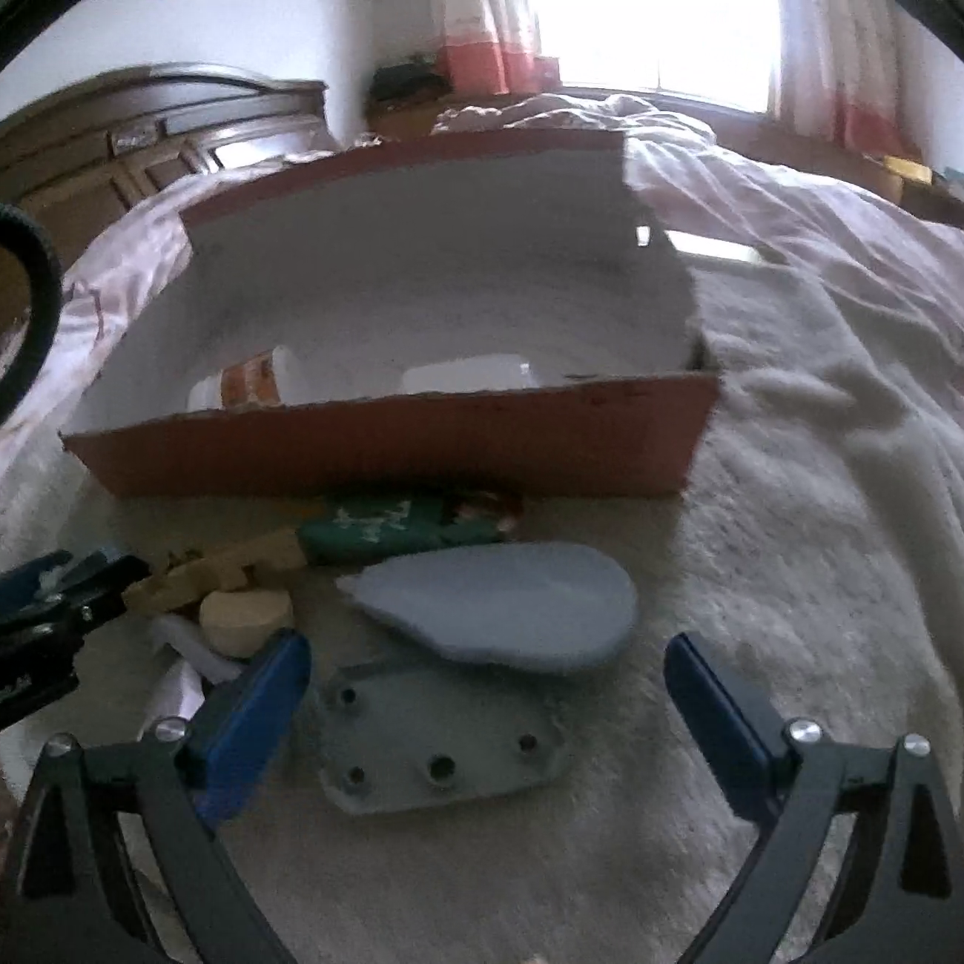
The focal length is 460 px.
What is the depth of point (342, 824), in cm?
10.0
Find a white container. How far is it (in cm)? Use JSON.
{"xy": [485, 373], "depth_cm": 15.9}
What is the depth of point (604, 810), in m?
0.096
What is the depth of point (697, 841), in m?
0.086
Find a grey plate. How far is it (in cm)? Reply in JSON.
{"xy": [411, 734], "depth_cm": 11.3}
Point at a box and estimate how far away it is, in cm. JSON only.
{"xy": [385, 259], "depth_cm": 24.1}
